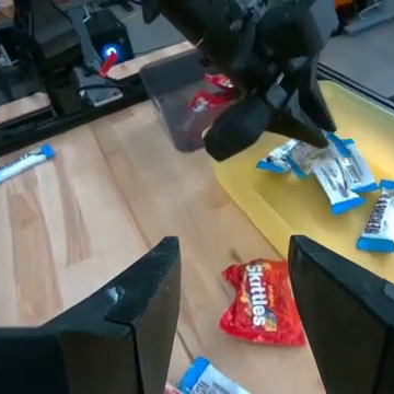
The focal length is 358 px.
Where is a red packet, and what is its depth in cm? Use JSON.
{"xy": [256, 298], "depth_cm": 30.5}
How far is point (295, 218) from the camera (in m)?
0.382
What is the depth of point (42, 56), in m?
0.491
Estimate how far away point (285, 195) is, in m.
0.409
